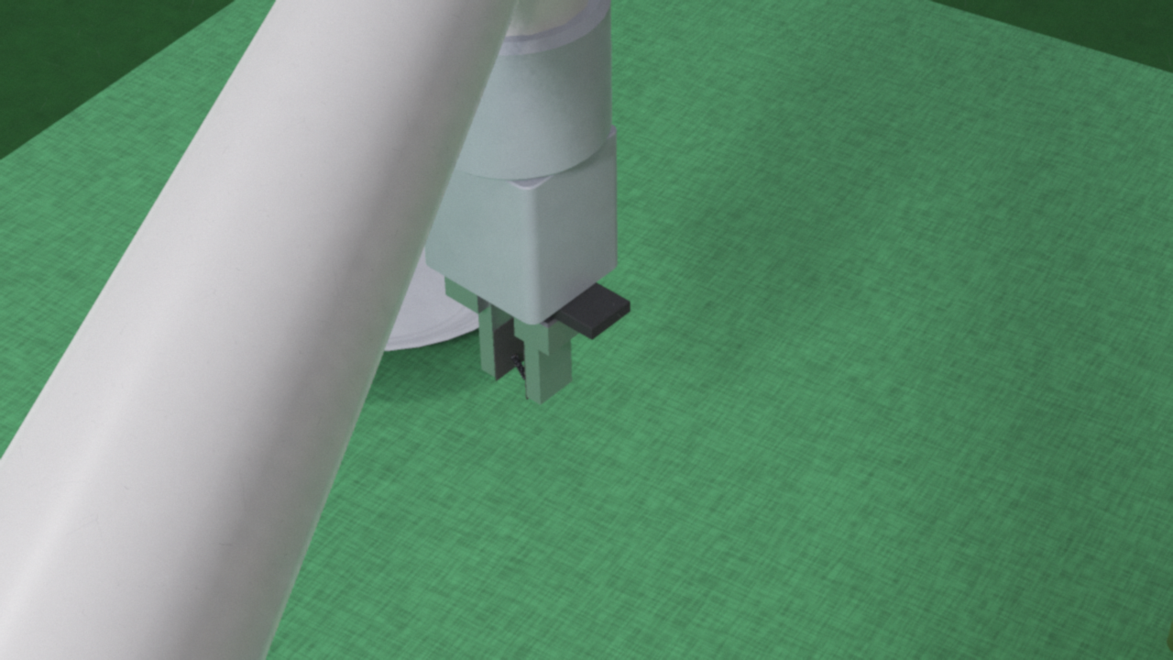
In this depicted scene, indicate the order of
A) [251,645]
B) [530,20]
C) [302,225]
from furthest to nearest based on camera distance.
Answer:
[530,20] → [302,225] → [251,645]

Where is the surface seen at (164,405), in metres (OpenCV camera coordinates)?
(-0.072, 0.013, 0.375)

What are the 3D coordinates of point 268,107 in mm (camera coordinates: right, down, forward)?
(-67, -47, 466)

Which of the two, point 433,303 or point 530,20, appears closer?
point 530,20

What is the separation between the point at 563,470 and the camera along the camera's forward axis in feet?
3.411

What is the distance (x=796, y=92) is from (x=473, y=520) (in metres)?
0.413

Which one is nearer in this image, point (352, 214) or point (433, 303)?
point (352, 214)

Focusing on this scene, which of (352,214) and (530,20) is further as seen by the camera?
(530,20)

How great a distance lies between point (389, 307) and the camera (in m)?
0.450

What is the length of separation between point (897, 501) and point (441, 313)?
256mm

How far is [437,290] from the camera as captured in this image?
114.1 centimetres

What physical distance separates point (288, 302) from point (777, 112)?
90.2 centimetres

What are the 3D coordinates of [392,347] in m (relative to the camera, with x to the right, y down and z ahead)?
(-0.094, 0.009, 1.070)

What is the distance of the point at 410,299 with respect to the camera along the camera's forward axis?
44.66 inches

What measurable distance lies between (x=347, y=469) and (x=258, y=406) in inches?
25.74

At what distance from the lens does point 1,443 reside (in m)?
1.046

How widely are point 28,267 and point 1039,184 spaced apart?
556mm

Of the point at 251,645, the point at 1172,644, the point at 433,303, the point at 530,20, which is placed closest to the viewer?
the point at 251,645

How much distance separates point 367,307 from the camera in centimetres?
43.6

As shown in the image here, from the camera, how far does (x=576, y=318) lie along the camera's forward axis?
2.612 feet

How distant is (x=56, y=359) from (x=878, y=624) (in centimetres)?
42.9

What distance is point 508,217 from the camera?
0.767 metres

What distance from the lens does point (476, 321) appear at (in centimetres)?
109.3
